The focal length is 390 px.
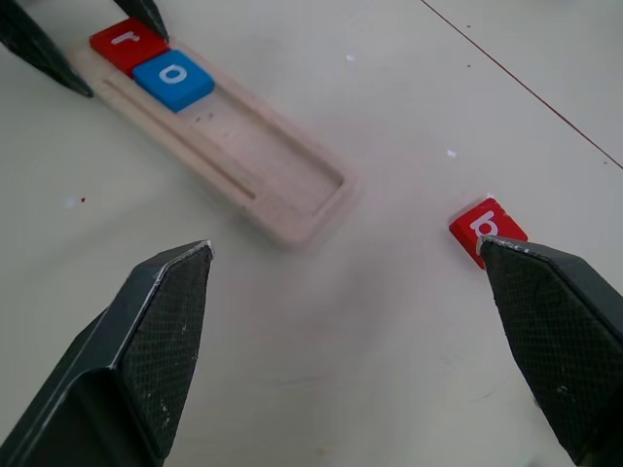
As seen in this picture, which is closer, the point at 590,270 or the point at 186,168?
the point at 590,270

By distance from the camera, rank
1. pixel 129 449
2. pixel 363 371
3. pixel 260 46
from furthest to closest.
pixel 260 46
pixel 363 371
pixel 129 449

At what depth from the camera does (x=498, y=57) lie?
0.886 feet

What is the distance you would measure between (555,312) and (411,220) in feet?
0.424

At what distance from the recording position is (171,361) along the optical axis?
72 millimetres

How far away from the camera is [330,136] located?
0.212 metres

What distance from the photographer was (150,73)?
20.7 cm

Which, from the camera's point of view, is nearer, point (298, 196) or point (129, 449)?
point (129, 449)

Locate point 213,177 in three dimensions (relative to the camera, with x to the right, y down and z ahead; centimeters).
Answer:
(-4.6, -2.7, 19.0)

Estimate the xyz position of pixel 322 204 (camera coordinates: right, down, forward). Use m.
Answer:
(0.008, -0.014, 0.194)

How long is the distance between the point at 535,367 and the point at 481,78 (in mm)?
235

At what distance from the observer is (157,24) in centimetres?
21.8

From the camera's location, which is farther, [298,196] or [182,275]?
[298,196]

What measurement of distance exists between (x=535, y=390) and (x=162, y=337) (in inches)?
2.89

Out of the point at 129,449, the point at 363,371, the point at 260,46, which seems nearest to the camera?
the point at 129,449

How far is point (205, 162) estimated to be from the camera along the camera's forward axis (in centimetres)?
19.3

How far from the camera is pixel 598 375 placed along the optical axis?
60 mm

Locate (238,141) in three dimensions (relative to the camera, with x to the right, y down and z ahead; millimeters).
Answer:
(-36, -48, 203)

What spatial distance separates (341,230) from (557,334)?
0.124m

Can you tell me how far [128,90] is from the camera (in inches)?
7.93

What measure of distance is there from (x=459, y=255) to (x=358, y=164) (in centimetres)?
7.0

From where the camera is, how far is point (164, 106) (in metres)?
0.203

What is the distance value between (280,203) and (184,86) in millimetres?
87
